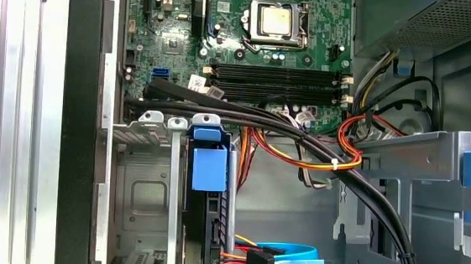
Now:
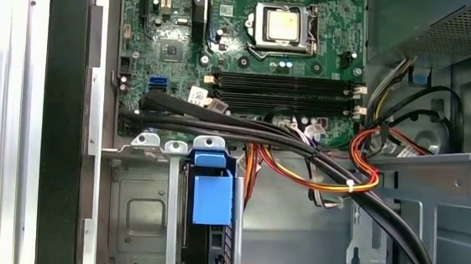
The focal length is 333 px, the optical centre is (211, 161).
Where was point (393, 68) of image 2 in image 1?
[378, 60]
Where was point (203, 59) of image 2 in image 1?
[202, 52]
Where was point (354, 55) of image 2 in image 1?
[342, 48]
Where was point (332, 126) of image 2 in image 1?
[322, 114]
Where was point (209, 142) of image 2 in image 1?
[206, 118]
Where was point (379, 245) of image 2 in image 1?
[364, 221]
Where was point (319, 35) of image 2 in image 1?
[309, 30]
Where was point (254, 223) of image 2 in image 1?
[249, 204]
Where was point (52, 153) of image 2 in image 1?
[71, 126]
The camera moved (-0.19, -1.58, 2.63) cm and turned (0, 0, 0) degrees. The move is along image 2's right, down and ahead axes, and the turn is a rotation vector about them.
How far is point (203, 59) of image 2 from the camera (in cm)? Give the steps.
In image 1: (202, 52)
Lens distortion: small
With the camera's turn undone = (202, 52) rotated by (0, 0, 0) degrees = (202, 52)
Parallax in y = 52 − 59 = -7 px, too small to triangulate
Depth ≈ 32.2 cm
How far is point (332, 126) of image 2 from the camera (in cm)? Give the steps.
In image 1: (322, 114)
Lens distortion: small
With the camera's turn undone = (322, 114) rotated by (0, 0, 0) degrees = (322, 114)
Parallax in y = 114 − 126 = -12 px
Pixels from centre = 114 − 161 = -47 px
Depth = (focal length × move down − pixels from centre × move ahead) ÷ parallax = (333 × (-1.58) − (-47) × 2.63) ÷ (-12) = (-526.14 − (-123.61)) ÷ (-12) = -402.53 ÷ (-12) = 33.5 cm
